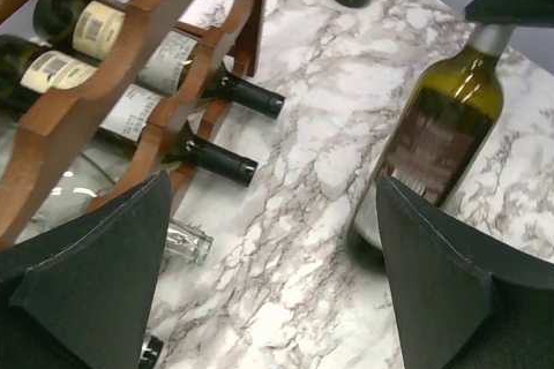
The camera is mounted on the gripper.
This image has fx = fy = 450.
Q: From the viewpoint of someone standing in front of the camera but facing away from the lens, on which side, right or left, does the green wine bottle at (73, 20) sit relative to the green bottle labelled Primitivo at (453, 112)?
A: left
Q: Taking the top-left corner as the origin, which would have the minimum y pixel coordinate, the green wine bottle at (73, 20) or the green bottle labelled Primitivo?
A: the green wine bottle
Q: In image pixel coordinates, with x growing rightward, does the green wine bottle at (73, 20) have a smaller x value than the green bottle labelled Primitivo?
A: yes
